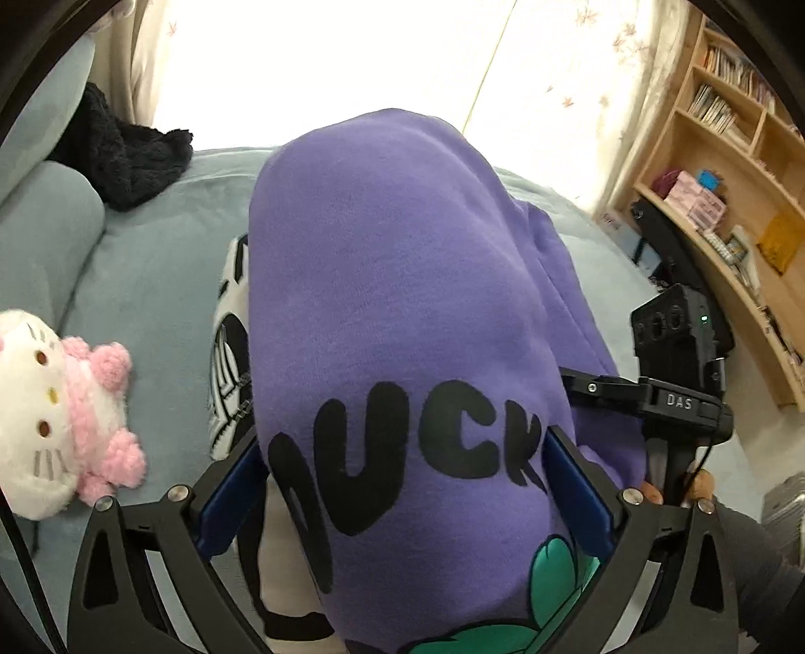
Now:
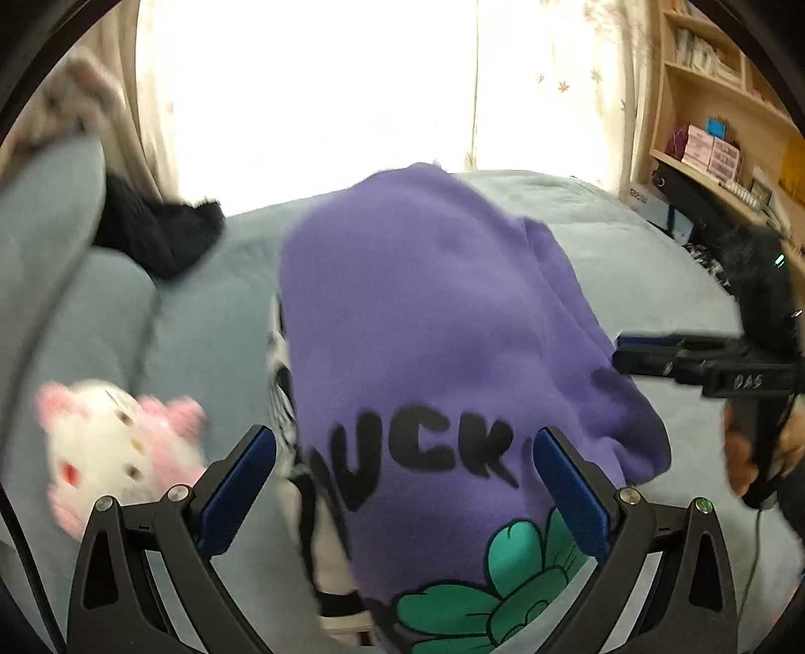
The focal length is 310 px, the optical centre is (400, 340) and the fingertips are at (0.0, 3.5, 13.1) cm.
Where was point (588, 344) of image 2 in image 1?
[583, 344]
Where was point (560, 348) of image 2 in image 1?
[556, 346]
